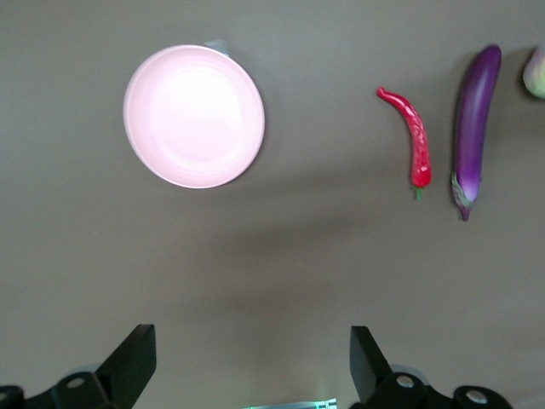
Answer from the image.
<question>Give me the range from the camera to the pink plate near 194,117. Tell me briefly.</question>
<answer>About 19.0 inches.</answer>
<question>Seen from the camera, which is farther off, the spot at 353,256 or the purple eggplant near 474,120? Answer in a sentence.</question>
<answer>That's the spot at 353,256.</answer>
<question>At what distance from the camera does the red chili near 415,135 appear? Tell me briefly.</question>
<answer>18.9 inches or so.</answer>
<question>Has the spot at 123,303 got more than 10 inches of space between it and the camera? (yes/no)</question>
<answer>Yes</answer>
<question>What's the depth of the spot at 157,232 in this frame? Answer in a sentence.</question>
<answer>The depth is 21.3 inches.</answer>
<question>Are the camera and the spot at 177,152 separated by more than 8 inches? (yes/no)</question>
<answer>Yes</answer>
